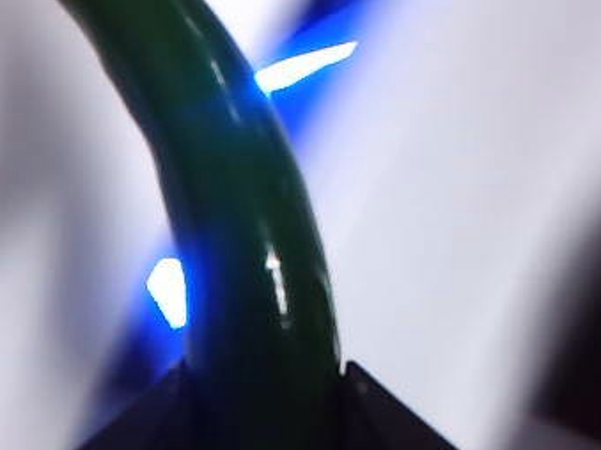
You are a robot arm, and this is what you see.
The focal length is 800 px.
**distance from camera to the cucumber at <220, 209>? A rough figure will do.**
approx. 109mm

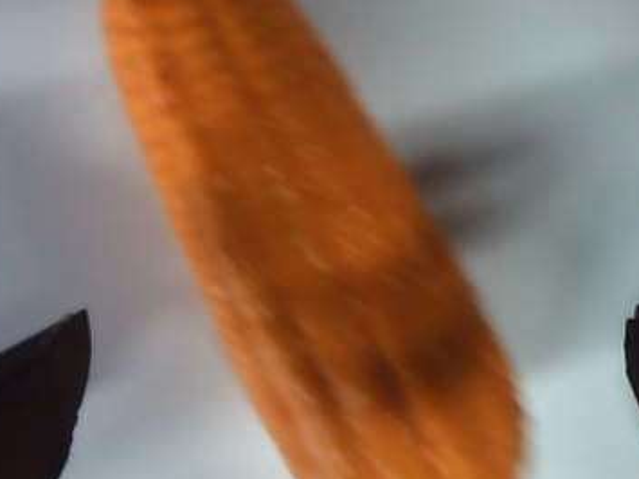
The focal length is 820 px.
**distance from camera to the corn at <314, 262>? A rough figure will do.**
approx. 131mm

